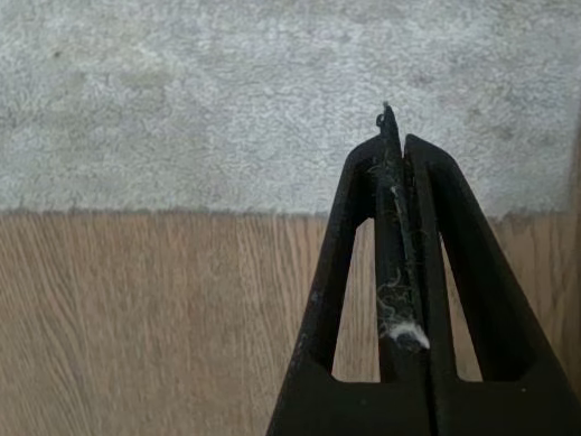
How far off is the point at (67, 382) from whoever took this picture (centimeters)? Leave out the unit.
59.3

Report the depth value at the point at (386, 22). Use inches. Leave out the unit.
17.0

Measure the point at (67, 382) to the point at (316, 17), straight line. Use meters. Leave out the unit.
0.354

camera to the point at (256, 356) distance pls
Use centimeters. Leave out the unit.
56.7

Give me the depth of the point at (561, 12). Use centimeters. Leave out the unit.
41.8

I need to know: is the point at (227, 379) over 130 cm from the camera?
No

